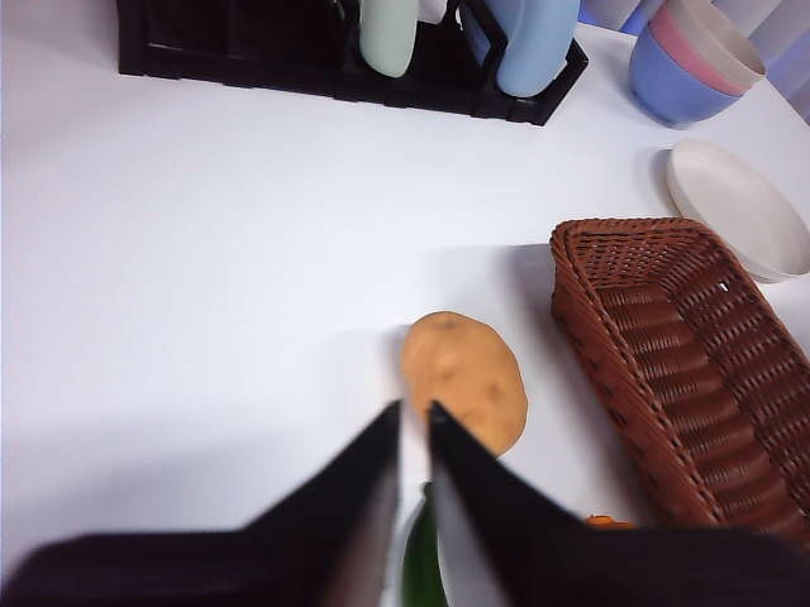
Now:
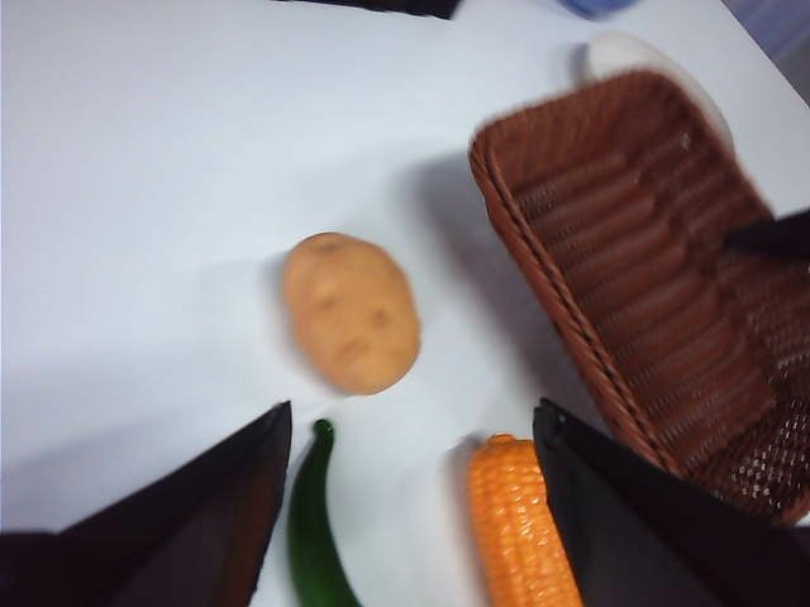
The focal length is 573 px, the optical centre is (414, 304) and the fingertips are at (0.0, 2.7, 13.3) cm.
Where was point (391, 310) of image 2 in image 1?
[504, 385]
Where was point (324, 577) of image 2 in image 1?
out of view
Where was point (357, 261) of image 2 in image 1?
[474, 338]
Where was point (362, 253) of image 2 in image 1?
[478, 332]
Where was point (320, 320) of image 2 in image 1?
[441, 389]
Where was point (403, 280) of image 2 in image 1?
[513, 359]
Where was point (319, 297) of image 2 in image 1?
[441, 369]
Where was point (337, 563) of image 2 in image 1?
out of view
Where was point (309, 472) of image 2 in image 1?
[422, 529]
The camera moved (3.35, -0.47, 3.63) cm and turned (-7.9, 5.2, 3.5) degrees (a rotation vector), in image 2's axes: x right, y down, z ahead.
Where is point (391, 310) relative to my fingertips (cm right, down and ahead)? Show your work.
Match in image 1: (504, 385)
Lens distortion: small
Without the rotation = (504, 385) rotated by (7.9, -5.2, -3.5) degrees = (453, 301)
Disparity in x = 453 - 391 = 62 px
Pixels from centre = 453 - 414 = 39 px
Depth = (focal length * move right - pixels from centre * move ahead) / disparity = (573 * 3.35 - 39 * 3.63) / 62 = (1919.55 - 141.57) / 62 = 1777.98 / 62 = 28.7 cm
Right of the camera = (x - centre x) * depth / focal length = (391 - 414) * 28.7 / 573 = -1.2 cm
Down from the camera = (y - centre y) * depth / focal length = (310 - 304) * 28.7 / 573 = 0.3 cm
Offset = (right, down, depth) - fingertips = (-1.2, 0.3, 28.7) - (0.0, 2.7, 13.3) = (-1.2, -2.4, 15.4) cm
Is that point where the fingertips would close? no
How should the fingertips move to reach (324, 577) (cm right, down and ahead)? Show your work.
Match in image 1: out of view, so can't triangulate
Estimated depth: about 24.6 cm
Right of the camera = (x - centre x) * depth / focal length = (324 - 414) * 24.6 / 573 = -3.9 cm
Down from the camera = (y - centre y) * depth / focal length = (577 - 304) * 24.6 / 573 = 11.7 cm
Offset = (right, down, depth) - fingertips = (-3.9, 11.7, 24.6) - (0.0, 2.7, 13.3) = (-3.9, 9.0, 11.3) cm
Is that point where the fingertips would close? no
